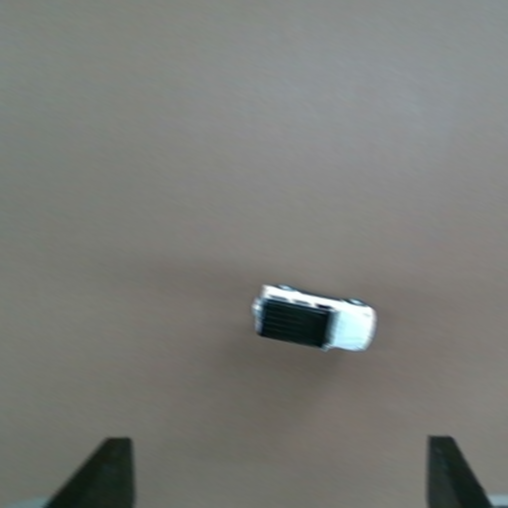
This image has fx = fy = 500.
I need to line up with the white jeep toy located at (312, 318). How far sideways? right: 0.9 centimeters
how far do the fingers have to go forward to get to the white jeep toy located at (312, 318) roughly 35.6 centimeters
